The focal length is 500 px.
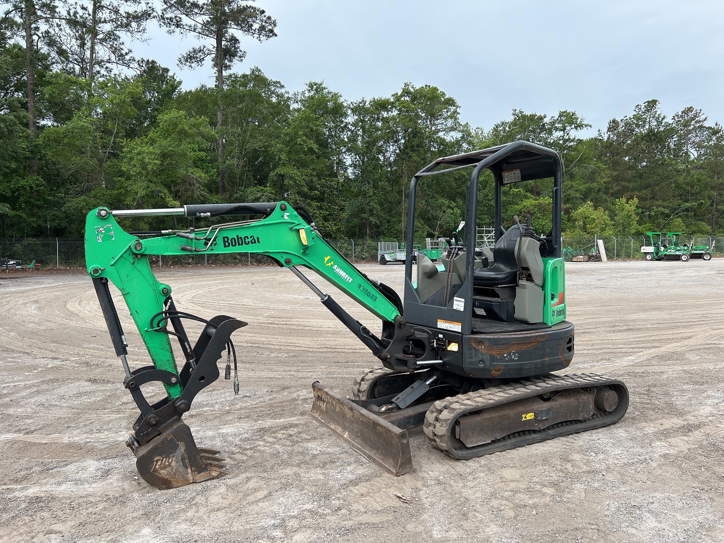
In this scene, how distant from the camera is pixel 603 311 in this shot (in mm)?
13484

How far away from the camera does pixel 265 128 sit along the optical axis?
137 ft

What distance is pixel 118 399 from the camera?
6602 millimetres

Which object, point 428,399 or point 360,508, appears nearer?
point 360,508

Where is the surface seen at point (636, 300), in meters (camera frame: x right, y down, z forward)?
(8.48, 0.90, 15.44)

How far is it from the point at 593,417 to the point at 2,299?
1680cm

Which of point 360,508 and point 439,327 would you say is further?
point 439,327

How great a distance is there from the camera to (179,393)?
430 cm

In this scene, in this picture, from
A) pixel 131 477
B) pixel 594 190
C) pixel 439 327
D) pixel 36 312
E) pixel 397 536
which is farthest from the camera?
pixel 594 190

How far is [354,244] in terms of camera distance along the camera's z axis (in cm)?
4269

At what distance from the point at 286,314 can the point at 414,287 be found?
8000 millimetres

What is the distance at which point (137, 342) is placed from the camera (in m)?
9.91

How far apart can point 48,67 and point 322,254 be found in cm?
4146

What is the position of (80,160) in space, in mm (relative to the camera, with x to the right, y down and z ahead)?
(-15738, -6188, 27938)

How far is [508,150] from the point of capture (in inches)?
194

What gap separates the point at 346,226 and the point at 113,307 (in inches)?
1763

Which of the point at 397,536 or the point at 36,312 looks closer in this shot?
the point at 397,536

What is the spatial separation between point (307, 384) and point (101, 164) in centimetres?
2719

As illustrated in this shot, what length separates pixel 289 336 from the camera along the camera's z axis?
10523 mm

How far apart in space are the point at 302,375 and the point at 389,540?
447cm

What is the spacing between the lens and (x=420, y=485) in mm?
4184

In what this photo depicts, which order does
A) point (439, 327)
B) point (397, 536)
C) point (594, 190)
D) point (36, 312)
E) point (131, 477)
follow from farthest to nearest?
point (594, 190)
point (36, 312)
point (439, 327)
point (131, 477)
point (397, 536)

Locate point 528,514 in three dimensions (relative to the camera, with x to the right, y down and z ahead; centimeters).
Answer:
(125, 182, 374)
